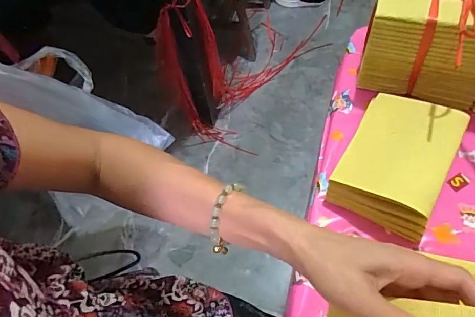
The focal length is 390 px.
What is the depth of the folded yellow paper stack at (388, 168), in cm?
48.4
